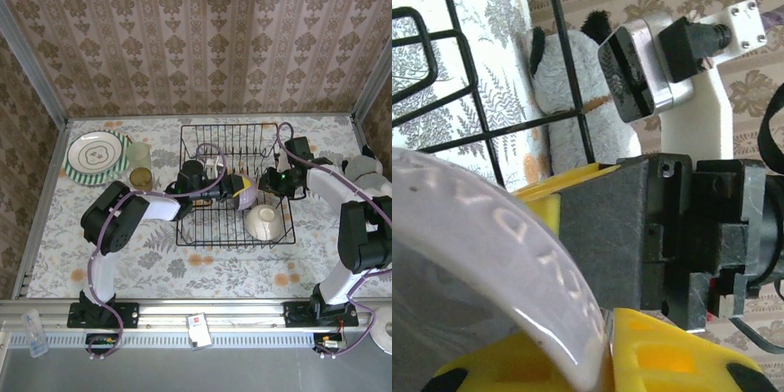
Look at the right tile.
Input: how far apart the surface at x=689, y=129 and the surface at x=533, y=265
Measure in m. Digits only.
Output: 0.124
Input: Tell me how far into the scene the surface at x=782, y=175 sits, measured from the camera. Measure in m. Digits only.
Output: 0.181
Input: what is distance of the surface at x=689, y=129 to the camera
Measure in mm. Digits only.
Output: 166
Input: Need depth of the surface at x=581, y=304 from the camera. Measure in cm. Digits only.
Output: 7.1
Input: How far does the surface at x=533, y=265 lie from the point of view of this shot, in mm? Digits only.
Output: 65
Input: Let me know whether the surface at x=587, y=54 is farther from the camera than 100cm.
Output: No
